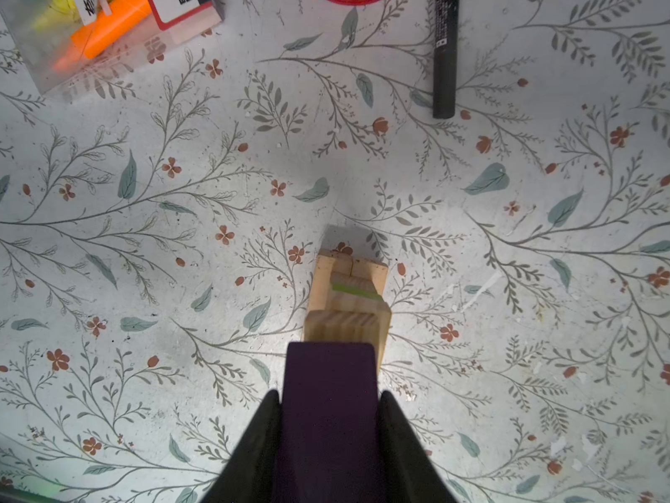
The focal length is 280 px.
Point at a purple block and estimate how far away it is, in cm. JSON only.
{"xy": [329, 468], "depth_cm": 7.4}
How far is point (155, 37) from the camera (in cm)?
20.6
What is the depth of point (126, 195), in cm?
22.2
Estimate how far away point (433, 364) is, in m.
0.23
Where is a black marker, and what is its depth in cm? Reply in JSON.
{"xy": [444, 76], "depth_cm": 19.2}
